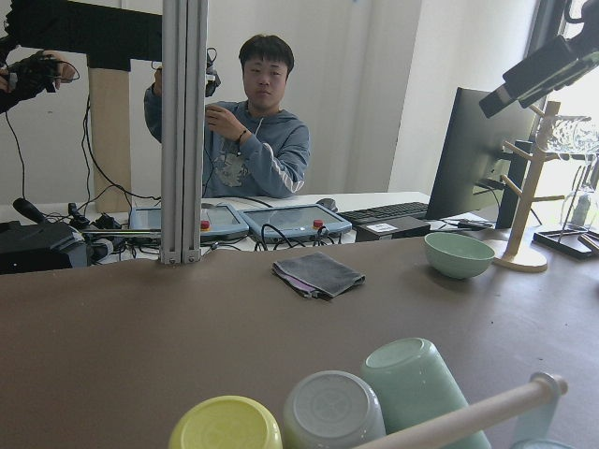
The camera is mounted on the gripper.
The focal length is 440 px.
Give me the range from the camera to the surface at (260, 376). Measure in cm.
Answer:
about 50.7 centimetres
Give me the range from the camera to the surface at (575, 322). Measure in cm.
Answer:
about 71.1 centimetres
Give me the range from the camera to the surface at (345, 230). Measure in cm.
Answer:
about 126.8 centimetres
